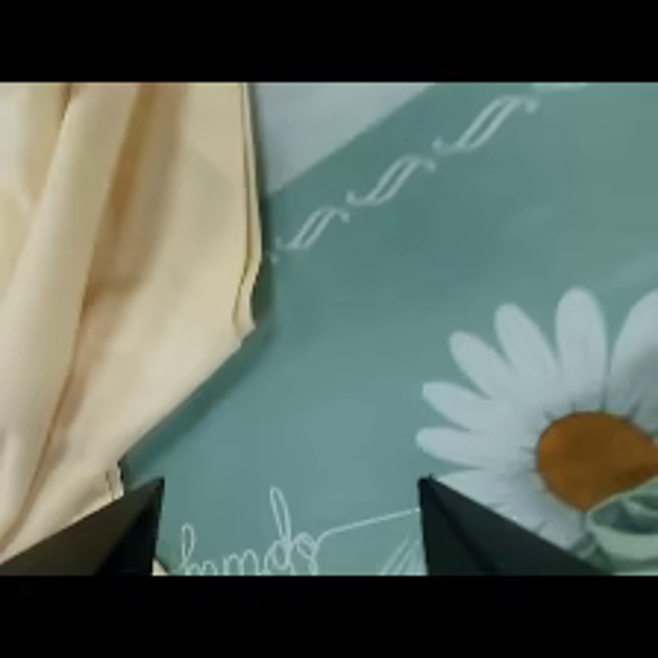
Measured in 3D, the distance from the spot at 351,539 to the spot at 480,453 is 7.9 centimeters.
Depth-wise, of the spot at 207,547 and the spot at 562,207, the nearer is the spot at 562,207.
Taking depth into account, the spot at 562,207 and the spot at 45,500 are 30.6 centimeters apart.
The spot at 207,547 and the spot at 215,409 sit about 8.1 centimeters from each other.
